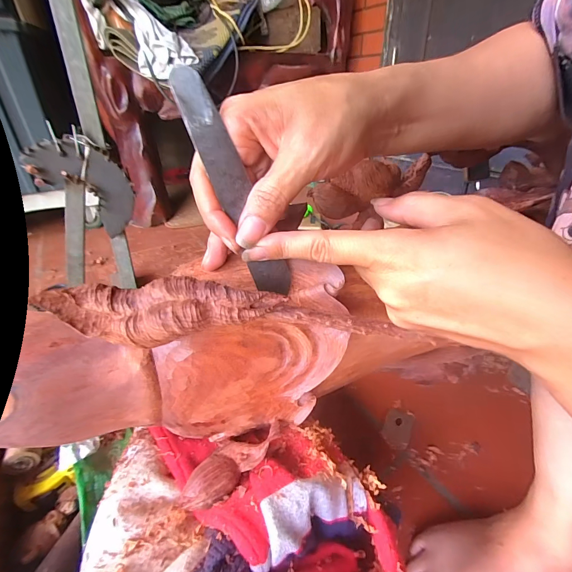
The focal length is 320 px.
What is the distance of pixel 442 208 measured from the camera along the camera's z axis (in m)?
0.168

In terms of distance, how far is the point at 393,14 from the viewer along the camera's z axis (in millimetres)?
1023

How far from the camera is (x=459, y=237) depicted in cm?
14.8

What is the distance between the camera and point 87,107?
0.437 meters

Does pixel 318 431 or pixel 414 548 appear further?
pixel 414 548

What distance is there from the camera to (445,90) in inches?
8.18

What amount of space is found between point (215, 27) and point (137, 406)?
41.95 inches

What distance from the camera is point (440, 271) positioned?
0.488 feet

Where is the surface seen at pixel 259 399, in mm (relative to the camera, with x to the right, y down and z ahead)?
(-17, 74, 211)

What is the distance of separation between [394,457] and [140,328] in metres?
0.375

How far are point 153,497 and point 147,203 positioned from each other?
37.54 inches

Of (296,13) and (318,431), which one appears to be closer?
(318,431)

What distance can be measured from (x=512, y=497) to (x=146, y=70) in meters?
1.003

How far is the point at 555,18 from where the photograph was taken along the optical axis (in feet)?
0.700

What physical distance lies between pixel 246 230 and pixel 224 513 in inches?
6.51

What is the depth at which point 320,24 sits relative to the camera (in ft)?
3.609

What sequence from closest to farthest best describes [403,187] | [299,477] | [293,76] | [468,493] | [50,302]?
[50,302] → [299,477] → [403,187] → [468,493] → [293,76]

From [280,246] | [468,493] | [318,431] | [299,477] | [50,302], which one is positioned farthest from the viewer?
[468,493]

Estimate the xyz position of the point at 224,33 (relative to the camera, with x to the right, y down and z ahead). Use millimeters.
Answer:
(-166, -680, 870)

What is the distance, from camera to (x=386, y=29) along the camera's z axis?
105.0cm

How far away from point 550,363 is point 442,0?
1198mm

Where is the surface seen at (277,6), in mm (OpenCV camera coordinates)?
(-25, -871, 1006)
